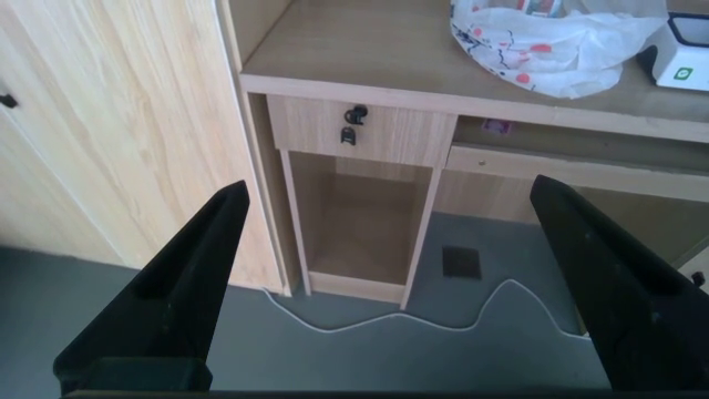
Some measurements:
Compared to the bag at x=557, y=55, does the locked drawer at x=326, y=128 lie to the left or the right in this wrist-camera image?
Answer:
Left
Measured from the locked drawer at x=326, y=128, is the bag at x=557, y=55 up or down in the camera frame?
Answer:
Up
